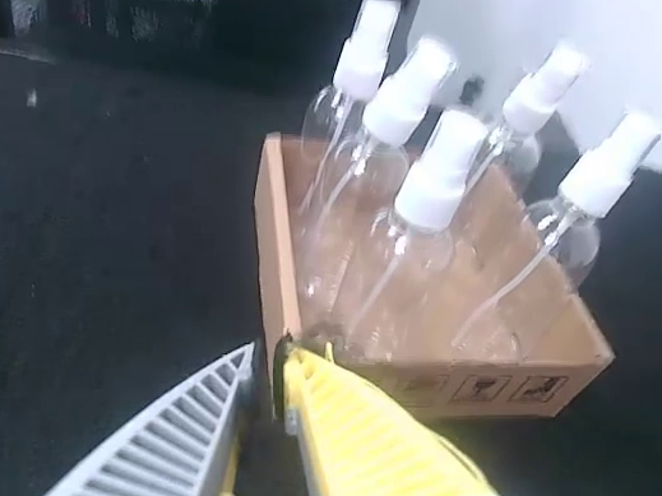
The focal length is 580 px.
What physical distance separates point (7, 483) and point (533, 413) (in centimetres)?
24.0

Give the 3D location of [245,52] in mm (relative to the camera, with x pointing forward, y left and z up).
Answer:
(802, 118, 270)

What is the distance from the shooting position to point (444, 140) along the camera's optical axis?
0.694ft

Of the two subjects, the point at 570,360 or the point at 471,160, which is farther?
the point at 570,360

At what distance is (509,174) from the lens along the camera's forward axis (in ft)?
1.091

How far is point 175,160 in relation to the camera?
0.392m

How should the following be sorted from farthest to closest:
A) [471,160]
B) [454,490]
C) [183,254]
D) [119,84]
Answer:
[119,84] → [183,254] → [471,160] → [454,490]

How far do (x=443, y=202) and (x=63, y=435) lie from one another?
0.612 feet

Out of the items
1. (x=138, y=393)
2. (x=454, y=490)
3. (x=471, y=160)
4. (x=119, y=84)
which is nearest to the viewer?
(x=454, y=490)

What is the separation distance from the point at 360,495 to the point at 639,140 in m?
0.206

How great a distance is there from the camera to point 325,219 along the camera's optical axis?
31.4 cm

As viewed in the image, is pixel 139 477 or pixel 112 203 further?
pixel 112 203

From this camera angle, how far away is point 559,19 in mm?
1421

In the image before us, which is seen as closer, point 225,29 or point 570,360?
point 570,360

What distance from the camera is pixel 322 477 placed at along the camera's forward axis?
9.0 centimetres

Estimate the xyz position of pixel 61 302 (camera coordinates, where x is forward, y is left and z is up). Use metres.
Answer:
(0.293, 0.137, -0.028)

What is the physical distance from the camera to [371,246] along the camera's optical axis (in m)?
0.249

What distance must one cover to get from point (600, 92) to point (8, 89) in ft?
3.925

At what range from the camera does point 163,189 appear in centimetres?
36.8

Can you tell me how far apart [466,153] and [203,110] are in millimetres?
278

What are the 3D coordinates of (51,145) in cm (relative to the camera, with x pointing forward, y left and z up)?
(37.3, 18.0, 6.6)

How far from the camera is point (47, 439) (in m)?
0.243

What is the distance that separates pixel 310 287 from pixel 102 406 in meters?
0.129
